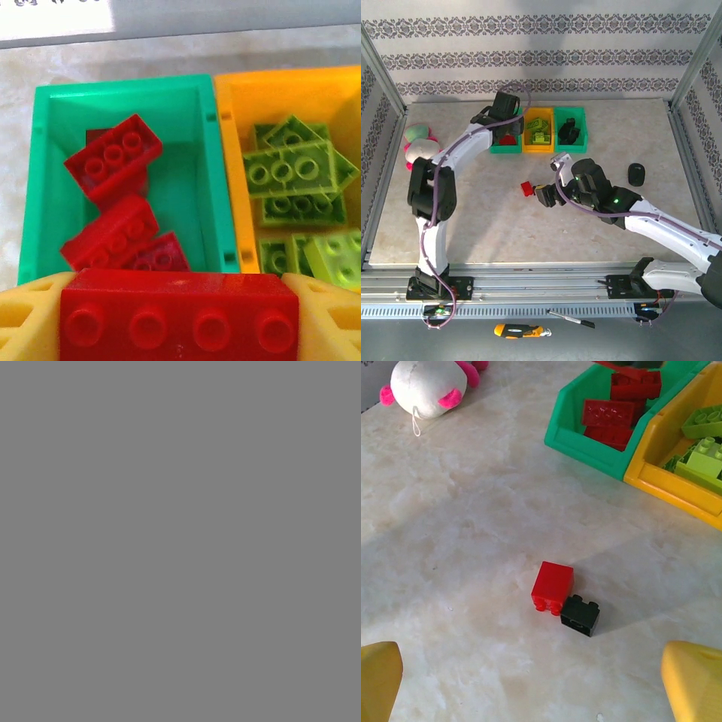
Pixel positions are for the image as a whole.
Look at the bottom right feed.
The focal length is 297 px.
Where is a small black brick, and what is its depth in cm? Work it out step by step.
Pixel: (580, 614)
Opposite edges: (563, 607), (596, 621)
Size in the image = √((596 − 563)² + (621 − 607)²) = 36 px
True size ≈ 3.2 cm
Depth = focal length × true size / size in the image = 297 × 3.2 / 36 = 26.4 cm
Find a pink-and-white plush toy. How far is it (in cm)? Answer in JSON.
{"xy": [433, 386], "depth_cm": 44.9}
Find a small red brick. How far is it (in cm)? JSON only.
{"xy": [553, 586], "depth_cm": 28.1}
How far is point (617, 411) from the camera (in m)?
0.379
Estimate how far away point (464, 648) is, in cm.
29.4
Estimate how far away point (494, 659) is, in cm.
28.5
